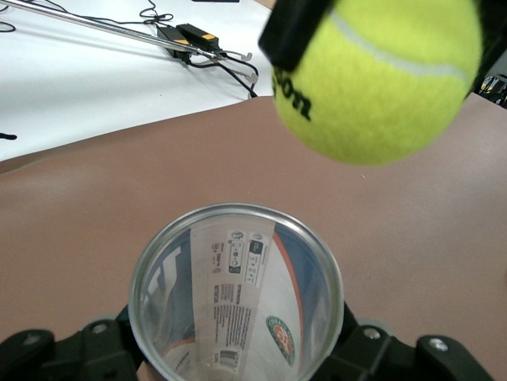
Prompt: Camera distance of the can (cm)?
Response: 17.3

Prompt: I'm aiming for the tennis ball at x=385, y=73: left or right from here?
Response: right

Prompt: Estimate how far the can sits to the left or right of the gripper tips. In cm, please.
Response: left by 0.3

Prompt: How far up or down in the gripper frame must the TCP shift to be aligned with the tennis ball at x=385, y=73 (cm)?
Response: up by 10.2

